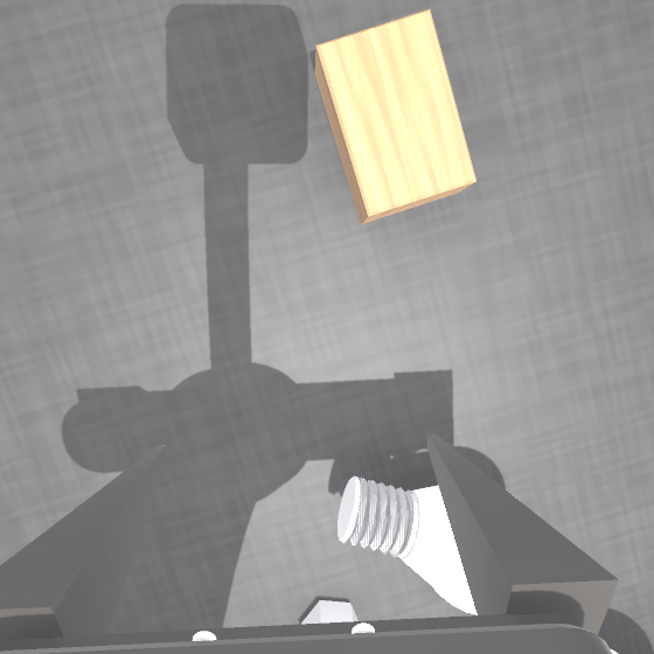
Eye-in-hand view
Q: distance between the bulb seen at (406, 533) and pixel (153, 311)? About 5.4 inches apart.
Between the block seen at (394, 116) and pixel (460, 242), which is nearer the lens? The block seen at (394, 116) is the nearer one.
What is the depth value of the bulb seen at (406, 533)? It's about 6.1 inches away.
Depth to pixel (69, 507), please. Roughly 7.3 inches from the viewpoint.
Tell me the distance between the block seen at (394, 116) and pixel (250, 261). I'd say 3.2 inches.
Report the depth value at pixel (544, 1). Somewhere near 6.8 inches.
What's the depth of pixel (172, 134) in this frame? Pixel (172, 134) sits about 6.7 inches away.
